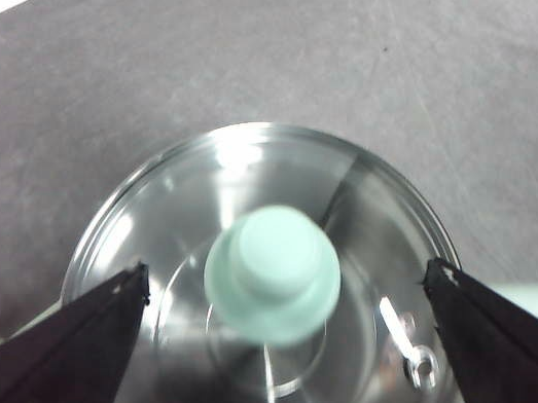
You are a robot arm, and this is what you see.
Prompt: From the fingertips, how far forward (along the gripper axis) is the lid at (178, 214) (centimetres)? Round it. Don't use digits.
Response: Nine centimetres

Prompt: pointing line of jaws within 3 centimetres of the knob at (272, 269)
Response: Yep

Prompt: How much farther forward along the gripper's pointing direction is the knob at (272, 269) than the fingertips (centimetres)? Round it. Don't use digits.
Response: Two centimetres

